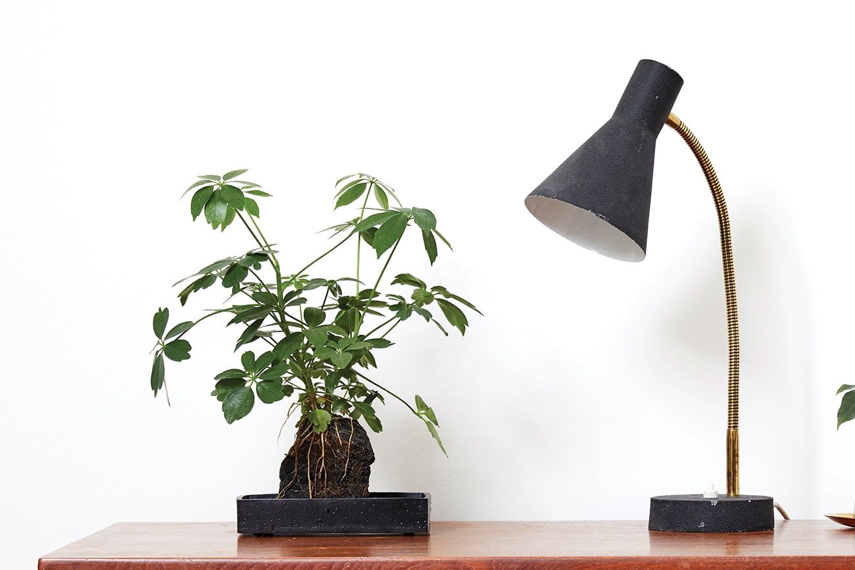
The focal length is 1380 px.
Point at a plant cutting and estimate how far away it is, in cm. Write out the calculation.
Pixel: (314, 324)
Edges: (243, 169), (330, 497)
Size in the image = √((330 − 243)² + (497 − 169)²) = 339 px
True size ≈ 30.6 cm
Distance = focal length × true size / size in the image = 1380 × 30.6 / 339 = 124.6 cm
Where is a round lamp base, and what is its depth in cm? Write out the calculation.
Pixel: (711, 514)
Edges: (649, 514), (773, 513)
Size in the image = √((773 − 649)² + (514 − 513)²) = 124 px
True size ≈ 11.0 cm
Distance = focal length × true size / size in the image = 1380 × 11.0 / 124 = 122.4 cm
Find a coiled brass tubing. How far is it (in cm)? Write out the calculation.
Pixel: (728, 295)
Edges: (676, 116), (738, 493)
Size in the image = √((738 − 676)² + (493 − 116)²) = 382 px
True size ≈ 36.0 cm
Distance = focal length × true size / size in the image = 1380 × 36.0 / 382 = 130.1 cm
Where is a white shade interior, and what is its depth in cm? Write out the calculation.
Pixel: (584, 228)
Edges: (526, 199), (644, 258)
Size in the image = √((644 − 526)² + (258 − 199)²) = 132 px
True size ≈ 12.3 cm
Distance = focal length × true size / size in the image = 1380 × 12.3 / 132 = 128.6 cm
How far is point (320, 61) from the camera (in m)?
1.483
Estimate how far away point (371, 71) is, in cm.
148.2
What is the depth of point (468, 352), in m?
1.469
